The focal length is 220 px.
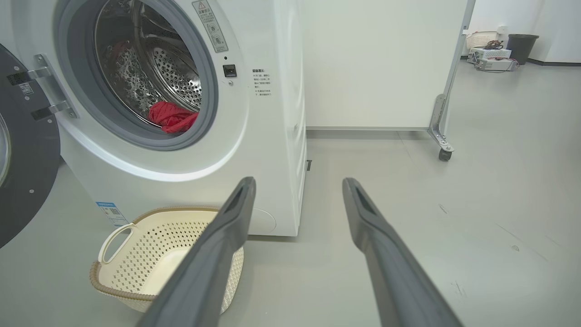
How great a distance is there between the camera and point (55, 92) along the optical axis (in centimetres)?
44.0

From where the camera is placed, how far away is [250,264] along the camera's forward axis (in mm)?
595

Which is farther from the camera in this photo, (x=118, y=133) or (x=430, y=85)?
(x=430, y=85)

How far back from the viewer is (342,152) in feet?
3.41

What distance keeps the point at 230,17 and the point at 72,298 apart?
74.6 centimetres

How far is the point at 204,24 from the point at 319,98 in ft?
2.27

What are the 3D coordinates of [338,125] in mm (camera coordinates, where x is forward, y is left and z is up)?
(1047, -231, 263)

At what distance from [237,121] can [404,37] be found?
0.78 meters

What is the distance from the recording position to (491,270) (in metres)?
0.52

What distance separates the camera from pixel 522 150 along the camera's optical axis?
0.94 m

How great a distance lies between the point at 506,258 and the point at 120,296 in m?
0.89

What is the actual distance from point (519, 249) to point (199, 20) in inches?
35.67

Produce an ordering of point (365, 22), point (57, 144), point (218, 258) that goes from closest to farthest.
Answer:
point (218, 258) → point (57, 144) → point (365, 22)

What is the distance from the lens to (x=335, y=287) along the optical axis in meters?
0.52

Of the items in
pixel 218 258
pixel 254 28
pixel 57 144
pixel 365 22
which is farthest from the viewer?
pixel 365 22

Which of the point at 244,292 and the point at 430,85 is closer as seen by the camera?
the point at 244,292

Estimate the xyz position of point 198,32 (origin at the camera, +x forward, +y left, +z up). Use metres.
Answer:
(0.365, 0.153, 0.249)

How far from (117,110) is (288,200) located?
472mm

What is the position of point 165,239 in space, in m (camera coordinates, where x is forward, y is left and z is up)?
(0.602, 0.340, -0.160)

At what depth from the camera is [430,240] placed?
2.004ft

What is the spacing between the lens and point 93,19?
41.5 centimetres

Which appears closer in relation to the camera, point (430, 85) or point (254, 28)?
point (254, 28)

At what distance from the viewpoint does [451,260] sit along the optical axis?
552 millimetres
